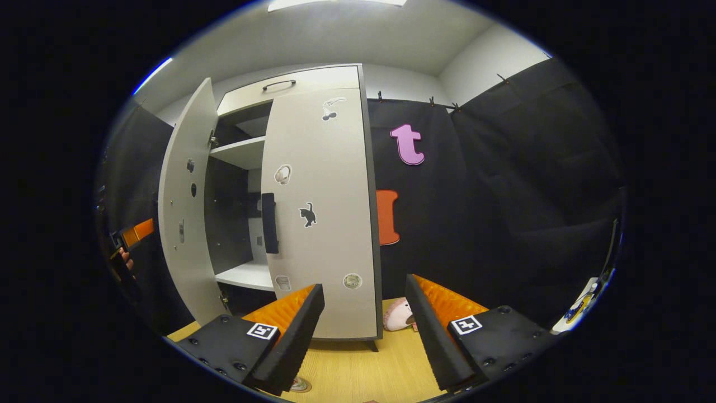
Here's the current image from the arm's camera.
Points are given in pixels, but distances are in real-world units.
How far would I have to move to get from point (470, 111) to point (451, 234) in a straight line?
35 in
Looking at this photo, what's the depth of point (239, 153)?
19 in
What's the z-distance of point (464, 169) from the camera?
36 in
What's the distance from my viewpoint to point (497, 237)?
29 in
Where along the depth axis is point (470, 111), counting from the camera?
32 in
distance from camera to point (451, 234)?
36 in
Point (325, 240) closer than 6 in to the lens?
No
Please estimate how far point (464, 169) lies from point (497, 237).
19 in
